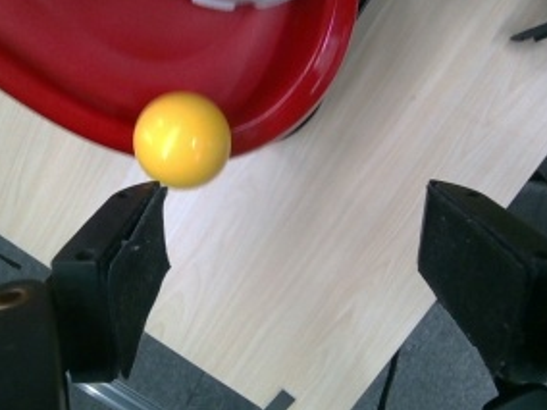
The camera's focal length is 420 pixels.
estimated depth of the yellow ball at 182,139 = 12.5 cm.
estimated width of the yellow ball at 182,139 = 3.0 cm.
